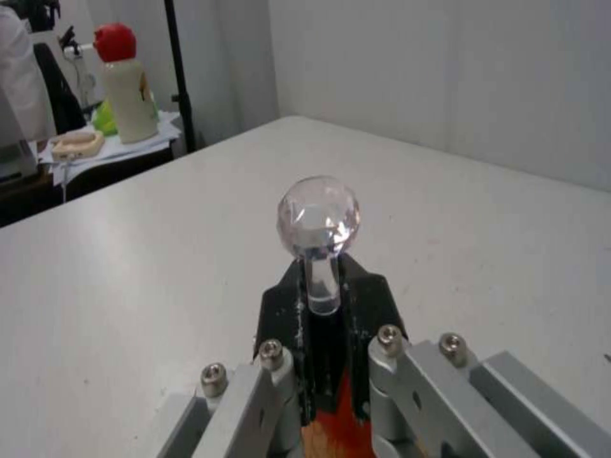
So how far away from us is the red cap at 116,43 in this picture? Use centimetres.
67.3
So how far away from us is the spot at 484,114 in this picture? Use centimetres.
33.7
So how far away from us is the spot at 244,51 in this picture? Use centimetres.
66.7
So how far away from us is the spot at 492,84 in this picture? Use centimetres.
32.9
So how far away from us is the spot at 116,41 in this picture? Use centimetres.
67.2
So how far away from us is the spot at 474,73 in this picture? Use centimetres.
33.4
